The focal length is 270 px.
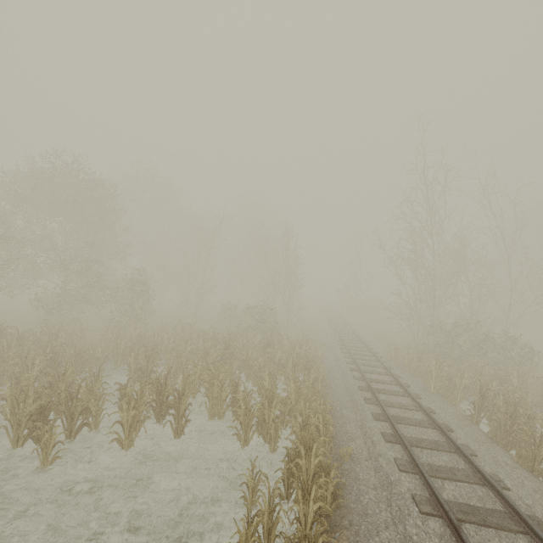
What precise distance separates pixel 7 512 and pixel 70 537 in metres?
1.66

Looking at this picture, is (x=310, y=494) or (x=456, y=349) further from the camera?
(x=456, y=349)

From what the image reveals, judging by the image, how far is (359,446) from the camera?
7.86m

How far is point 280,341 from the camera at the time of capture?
15.9 metres

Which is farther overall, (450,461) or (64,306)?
(64,306)

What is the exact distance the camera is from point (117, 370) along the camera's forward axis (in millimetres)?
13172

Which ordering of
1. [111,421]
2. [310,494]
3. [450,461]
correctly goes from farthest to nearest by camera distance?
[111,421]
[450,461]
[310,494]

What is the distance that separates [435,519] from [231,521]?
4.25 metres

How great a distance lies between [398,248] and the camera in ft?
72.7

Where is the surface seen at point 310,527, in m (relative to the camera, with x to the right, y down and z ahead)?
(0.73, 4.84, 5.14)

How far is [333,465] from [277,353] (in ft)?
25.4

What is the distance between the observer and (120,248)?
23.4 metres

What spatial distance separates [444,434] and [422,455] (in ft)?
5.24

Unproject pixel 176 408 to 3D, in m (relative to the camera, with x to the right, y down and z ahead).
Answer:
(-2.88, 4.14, 8.20)

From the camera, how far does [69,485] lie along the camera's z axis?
21.4 ft

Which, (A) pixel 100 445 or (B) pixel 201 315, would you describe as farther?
(B) pixel 201 315

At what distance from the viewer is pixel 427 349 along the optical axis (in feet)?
63.0

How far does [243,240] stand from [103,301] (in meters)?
19.5

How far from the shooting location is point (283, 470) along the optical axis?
6328 mm

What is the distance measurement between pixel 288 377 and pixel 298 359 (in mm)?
3541

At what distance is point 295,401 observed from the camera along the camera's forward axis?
9.74m

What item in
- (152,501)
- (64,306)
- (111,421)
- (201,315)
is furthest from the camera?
(201,315)
